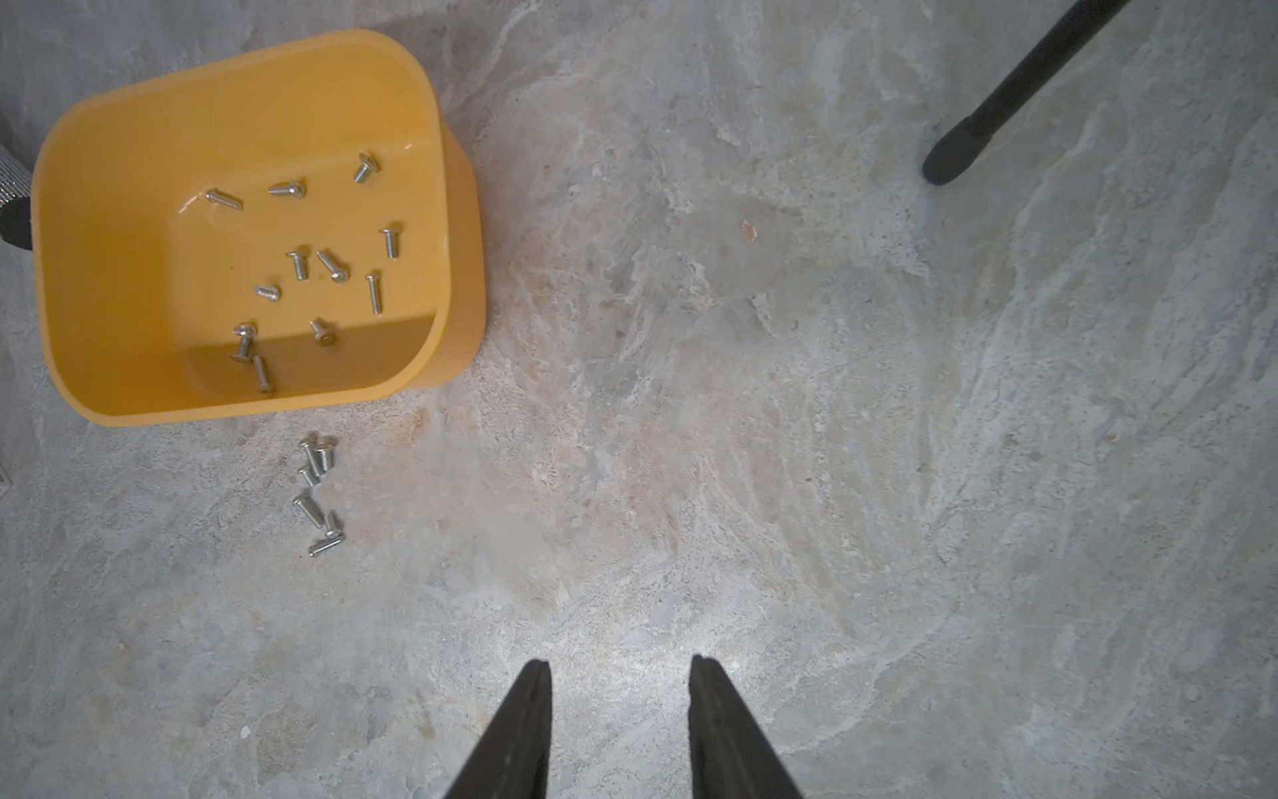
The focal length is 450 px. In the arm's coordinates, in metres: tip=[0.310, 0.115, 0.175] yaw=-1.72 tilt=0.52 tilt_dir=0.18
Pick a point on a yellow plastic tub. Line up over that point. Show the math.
Yellow plastic tub: pixel (153, 262)
Spot straight below the gripper: (675, 526)
Error right in the image ≈ -0.345 m
Error up in the image ≈ 0.153 m
Image right, in the arm's axes = (cos(yaw), sin(yaw)) = (cos(-1.72), sin(-1.72)) = (-0.149, -0.989)
Image up, in the arm's axes = (-sin(yaw), cos(yaw)) = (0.989, -0.149)
Move = error right × image right + error up × image up = -0.345 × (-0.149, -0.989) + 0.153 × (0.989, -0.149) = (0.203, 0.318) m
Target = tip + move = (0.310, 0.115) + (0.203, 0.318) = (0.513, 0.433) m
Distance to move = √(0.203² + 0.318²) = 0.377 m
Lined up already (within 0.02 m)? 0.377 ≥ 0.02, so no
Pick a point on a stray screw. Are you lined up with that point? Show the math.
Stray screw: pixel (246, 331)
Spot straight below the gripper: (675, 526)
Error right in the image ≈ -0.283 m
Error up in the image ≈ 0.110 m
Image right, in the arm's axes = (cos(yaw), sin(yaw)) = (cos(-1.72), sin(-1.72)) = (-0.149, -0.989)
Image up, in the arm's axes = (-sin(yaw), cos(yaw)) = (0.989, -0.149)
Move = error right × image right + error up × image up = -0.283 × (-0.149, -0.989) + 0.110 × (0.989, -0.149) = (0.151, 0.263) m
Target = tip + move = (0.310, 0.115) + (0.151, 0.263) = (0.461, 0.378) m
Distance to move = √(0.151² + 0.263²) = 0.303 m
Lined up (within 0.02 m)? 0.303 ≥ 0.02, so no
